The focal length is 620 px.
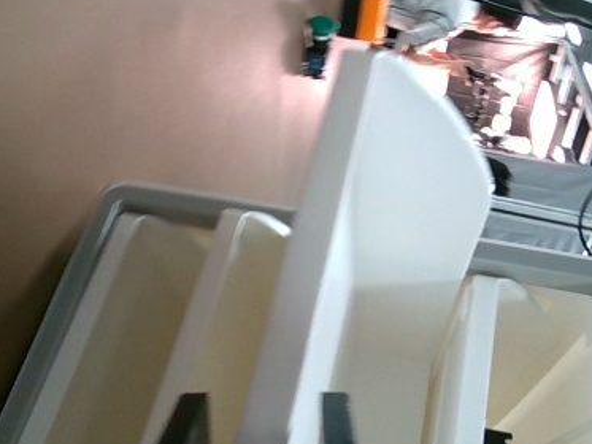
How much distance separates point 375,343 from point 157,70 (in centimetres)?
21.9

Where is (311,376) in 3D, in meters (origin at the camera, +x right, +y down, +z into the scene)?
(0.004, 0.042, 0.170)

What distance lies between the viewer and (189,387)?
27.0cm

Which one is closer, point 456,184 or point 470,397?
point 456,184

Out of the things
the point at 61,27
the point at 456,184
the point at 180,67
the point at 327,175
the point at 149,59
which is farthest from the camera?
the point at 180,67

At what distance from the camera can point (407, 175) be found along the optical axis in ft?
0.739

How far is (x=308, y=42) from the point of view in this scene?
771 mm

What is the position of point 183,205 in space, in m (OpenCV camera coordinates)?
(-0.062, -0.010, 0.342)

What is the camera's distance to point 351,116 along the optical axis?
0.606 ft

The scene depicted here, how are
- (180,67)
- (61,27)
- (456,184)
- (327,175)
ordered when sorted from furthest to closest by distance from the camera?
(180,67) → (61,27) → (456,184) → (327,175)

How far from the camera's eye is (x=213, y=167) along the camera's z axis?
53.9 centimetres

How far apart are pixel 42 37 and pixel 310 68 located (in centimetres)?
54.6

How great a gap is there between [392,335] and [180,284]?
0.119 m

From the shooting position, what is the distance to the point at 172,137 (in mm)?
438

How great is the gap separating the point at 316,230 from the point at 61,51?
18.7cm

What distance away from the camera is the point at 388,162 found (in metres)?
0.220

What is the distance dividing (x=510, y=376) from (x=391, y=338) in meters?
0.114

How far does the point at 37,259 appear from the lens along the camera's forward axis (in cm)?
30.8

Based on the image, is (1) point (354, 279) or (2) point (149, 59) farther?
(2) point (149, 59)

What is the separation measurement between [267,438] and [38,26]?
21.4 centimetres

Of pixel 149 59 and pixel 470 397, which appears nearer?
pixel 470 397

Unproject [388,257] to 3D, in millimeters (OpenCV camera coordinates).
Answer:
(39, 15, 263)

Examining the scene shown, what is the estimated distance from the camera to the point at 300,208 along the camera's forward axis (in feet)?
0.565
